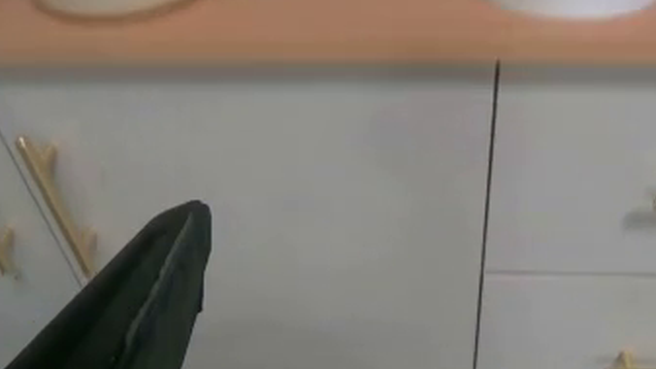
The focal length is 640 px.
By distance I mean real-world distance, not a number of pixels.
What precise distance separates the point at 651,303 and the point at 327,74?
1.260 ft

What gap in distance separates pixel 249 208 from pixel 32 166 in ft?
0.58

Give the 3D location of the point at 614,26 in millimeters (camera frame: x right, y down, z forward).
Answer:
(191, -106, 411)

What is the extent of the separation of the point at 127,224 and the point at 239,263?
4.17 inches

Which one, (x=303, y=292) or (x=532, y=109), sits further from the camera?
(x=303, y=292)

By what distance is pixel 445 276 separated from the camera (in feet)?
1.92

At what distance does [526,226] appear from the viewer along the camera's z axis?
1.732ft

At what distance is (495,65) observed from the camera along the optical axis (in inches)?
16.89

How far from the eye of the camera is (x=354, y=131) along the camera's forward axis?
0.49m

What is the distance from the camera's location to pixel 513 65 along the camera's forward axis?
428mm

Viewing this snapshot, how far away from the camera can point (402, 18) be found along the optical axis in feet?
1.43

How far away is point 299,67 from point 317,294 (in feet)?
0.86

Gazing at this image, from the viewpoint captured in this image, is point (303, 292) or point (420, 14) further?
point (303, 292)

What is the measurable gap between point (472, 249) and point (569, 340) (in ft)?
0.58

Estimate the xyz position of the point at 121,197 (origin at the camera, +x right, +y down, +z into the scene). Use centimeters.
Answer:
(-17.7, 1.2, 57.8)

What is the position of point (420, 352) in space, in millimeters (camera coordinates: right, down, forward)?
(102, 184, 679)

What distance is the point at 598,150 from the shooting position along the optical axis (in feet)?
1.53

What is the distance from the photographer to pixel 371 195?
1.737 ft

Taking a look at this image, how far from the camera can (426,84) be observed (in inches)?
17.64

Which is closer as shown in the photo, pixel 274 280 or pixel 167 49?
pixel 167 49

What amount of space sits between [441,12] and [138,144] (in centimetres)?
26.0
